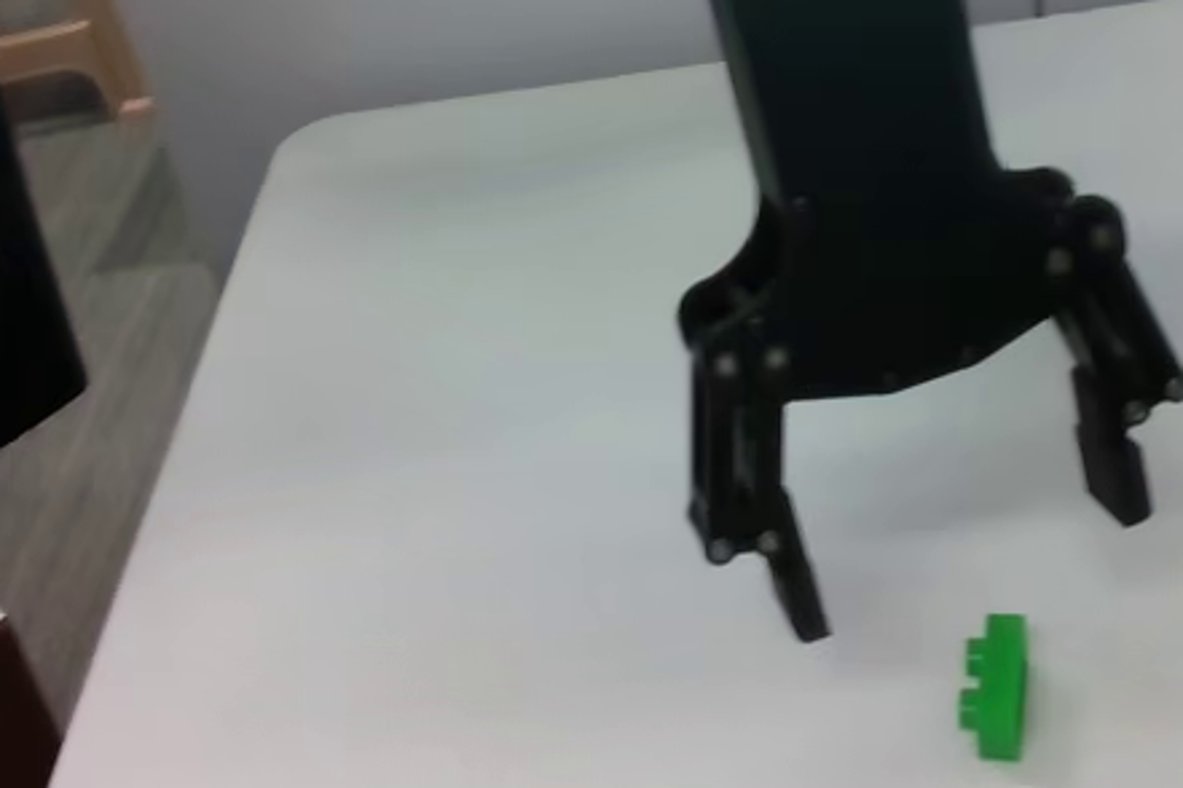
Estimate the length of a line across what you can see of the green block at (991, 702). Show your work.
Actual span ≈ 3.3 cm
Opposite edges: (987, 759), (998, 614)
Apparent span = √((998 − 987)² + (759 − 614)²) = 145 px
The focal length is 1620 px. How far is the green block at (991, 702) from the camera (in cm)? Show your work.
Depth = focal length × actual span ÷ apparent span = 1620 × 3.3 ÷ 145 = 36.9 cm
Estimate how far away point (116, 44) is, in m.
2.29
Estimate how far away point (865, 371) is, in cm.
32.7
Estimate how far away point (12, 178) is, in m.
0.66
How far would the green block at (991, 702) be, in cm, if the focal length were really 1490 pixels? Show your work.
Depth = focal length × actual span ÷ apparent span = 1490 × 3.3 ÷ 145 = 33.9 cm
